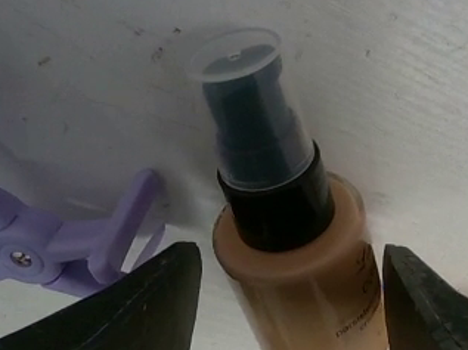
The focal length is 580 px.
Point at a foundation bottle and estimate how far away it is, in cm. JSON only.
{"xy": [288, 235], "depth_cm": 11.8}
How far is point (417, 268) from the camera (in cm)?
12.1
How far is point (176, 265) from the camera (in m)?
0.124
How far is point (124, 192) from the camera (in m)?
0.143
